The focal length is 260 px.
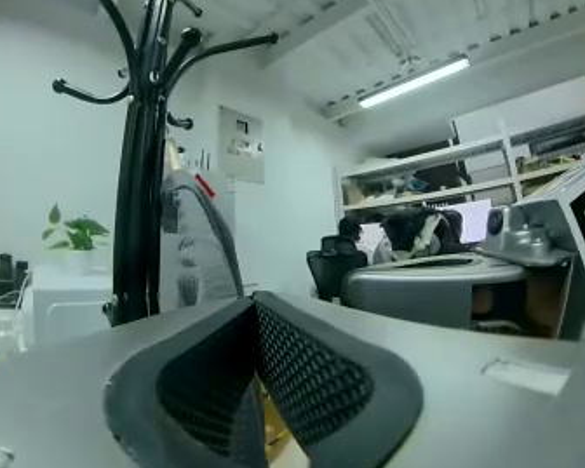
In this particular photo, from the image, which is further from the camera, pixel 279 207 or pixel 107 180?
pixel 279 207

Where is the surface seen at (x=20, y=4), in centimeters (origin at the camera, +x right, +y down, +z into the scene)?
(-166.5, -130.9, 65.6)

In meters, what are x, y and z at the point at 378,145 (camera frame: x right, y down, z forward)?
(1.302, -1.246, 3.711)

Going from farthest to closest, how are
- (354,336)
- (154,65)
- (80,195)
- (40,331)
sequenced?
(80,195) > (40,331) > (154,65) > (354,336)

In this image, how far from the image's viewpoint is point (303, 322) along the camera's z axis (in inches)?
3.86

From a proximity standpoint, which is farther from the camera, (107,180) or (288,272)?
(288,272)

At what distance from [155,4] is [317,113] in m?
2.91

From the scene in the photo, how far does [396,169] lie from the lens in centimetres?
299.6

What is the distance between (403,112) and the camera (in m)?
3.07

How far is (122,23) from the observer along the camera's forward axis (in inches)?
8.14

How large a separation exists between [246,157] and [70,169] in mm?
1222

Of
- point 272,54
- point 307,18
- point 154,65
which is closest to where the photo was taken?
point 154,65

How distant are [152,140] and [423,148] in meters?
4.46

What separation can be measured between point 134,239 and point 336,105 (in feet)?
10.87

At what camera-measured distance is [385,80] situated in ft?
8.87

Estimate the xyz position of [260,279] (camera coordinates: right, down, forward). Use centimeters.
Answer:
(-24.1, 35.2, 207.0)

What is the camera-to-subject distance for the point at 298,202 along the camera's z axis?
2.48 metres

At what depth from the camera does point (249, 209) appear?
1.96 m

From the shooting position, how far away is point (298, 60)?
2185 millimetres

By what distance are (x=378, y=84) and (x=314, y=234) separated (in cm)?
191.8

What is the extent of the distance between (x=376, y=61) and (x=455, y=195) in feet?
5.13

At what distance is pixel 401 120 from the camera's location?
3.11 meters

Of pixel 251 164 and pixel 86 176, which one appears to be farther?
pixel 251 164
